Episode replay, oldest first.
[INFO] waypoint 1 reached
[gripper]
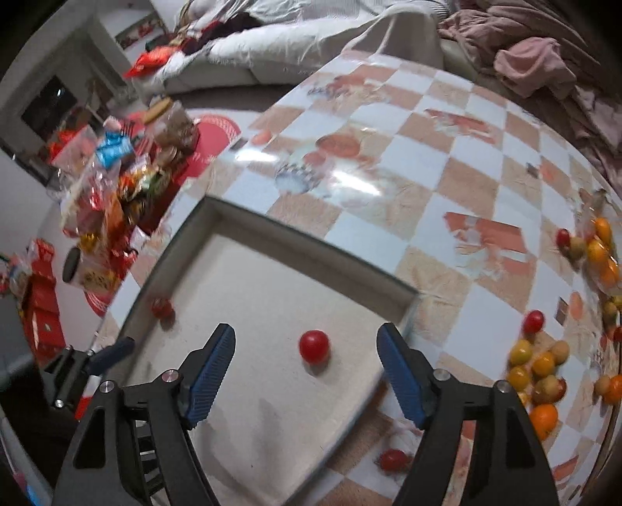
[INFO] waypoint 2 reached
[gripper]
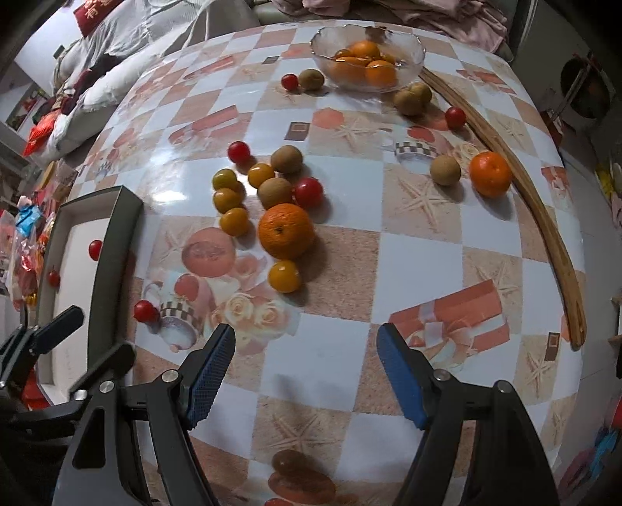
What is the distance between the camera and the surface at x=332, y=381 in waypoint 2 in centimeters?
I'd say 14.6 centimeters.
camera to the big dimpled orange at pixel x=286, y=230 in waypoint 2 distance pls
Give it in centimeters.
14.4 centimeters.
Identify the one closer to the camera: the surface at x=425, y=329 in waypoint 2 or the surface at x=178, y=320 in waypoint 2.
the surface at x=425, y=329 in waypoint 2
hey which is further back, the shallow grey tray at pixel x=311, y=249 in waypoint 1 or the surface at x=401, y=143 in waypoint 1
The surface at x=401, y=143 in waypoint 1 is the more distant one.
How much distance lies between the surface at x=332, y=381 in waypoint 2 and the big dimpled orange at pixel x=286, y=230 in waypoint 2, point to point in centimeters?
10.3 centimeters or so.
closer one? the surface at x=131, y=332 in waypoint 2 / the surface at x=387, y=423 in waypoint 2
Pretty sure it's the surface at x=387, y=423 in waypoint 2.
